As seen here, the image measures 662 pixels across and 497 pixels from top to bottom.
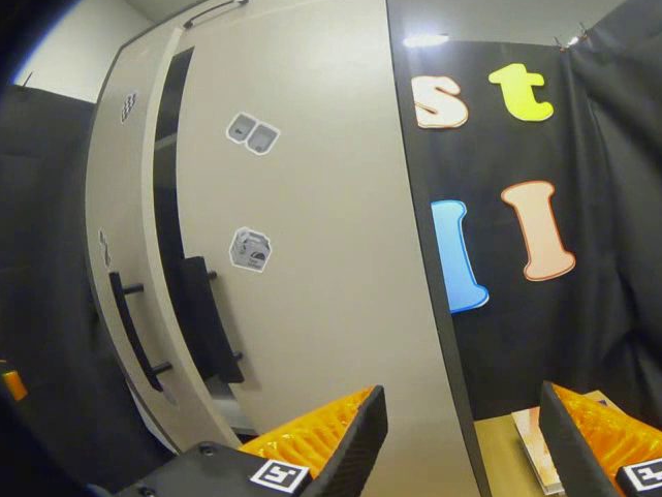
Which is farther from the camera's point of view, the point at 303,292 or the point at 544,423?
the point at 303,292

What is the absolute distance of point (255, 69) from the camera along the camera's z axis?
0.31 m

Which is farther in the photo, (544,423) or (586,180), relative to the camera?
(586,180)

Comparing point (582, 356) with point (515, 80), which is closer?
point (582, 356)

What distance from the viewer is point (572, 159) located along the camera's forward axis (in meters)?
0.81

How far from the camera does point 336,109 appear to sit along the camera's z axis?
0.30 metres

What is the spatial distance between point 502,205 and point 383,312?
0.68 m

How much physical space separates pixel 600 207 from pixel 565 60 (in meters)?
0.69

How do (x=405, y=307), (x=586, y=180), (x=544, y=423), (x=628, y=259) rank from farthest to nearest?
1. (x=586, y=180)
2. (x=628, y=259)
3. (x=405, y=307)
4. (x=544, y=423)

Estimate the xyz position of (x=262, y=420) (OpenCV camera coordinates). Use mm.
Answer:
(-100, 216, 337)

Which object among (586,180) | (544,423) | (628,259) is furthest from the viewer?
(586,180)

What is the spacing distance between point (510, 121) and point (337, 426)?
1047 mm

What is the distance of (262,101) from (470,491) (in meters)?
0.60

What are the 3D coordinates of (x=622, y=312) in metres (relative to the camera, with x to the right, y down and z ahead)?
(0.834, 0.229, 0.673)

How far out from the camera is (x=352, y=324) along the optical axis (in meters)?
0.31

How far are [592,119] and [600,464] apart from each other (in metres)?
1.18

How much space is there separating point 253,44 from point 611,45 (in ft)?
3.41

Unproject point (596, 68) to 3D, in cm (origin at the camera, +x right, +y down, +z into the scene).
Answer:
(77.8, -70.5, 66.4)

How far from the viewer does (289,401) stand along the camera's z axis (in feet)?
1.08

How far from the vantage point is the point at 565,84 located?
0.83 metres

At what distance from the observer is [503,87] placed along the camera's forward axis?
2.816ft

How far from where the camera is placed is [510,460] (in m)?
0.55

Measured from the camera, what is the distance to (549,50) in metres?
0.85
